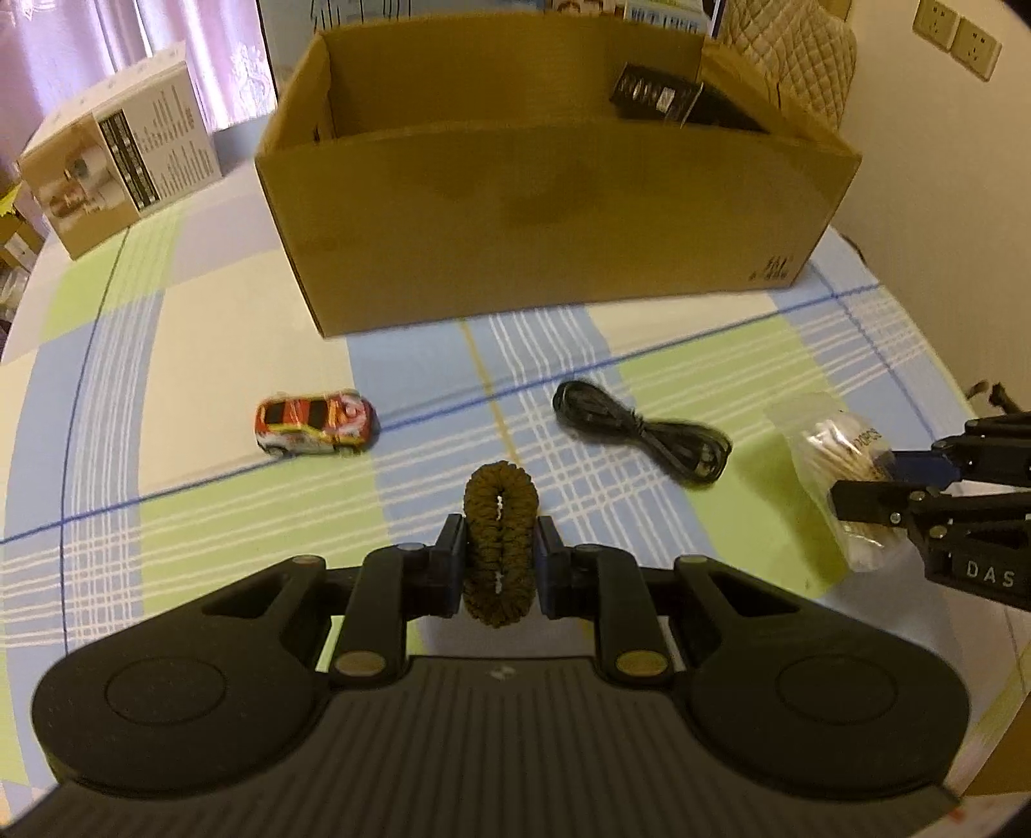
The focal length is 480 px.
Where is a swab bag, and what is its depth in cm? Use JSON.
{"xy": [832, 452], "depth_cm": 17.0}
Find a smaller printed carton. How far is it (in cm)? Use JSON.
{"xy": [122, 173], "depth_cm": 28.5}
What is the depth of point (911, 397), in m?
0.267
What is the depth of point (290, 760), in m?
0.040
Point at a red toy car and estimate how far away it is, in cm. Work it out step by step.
Location: (313, 423)
Endpoints: (315, 396), (318, 454)
Size in pixels = √((318 − 315)² + (454 − 396)²) = 58 px
Physical size ≈ 2.9 cm
Depth = focal length × physical size / size in pixels = 480 × 2.9 / 58 = 24.0 cm
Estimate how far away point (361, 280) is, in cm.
23.5
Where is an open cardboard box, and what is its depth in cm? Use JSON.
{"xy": [553, 213], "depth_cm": 22.0}
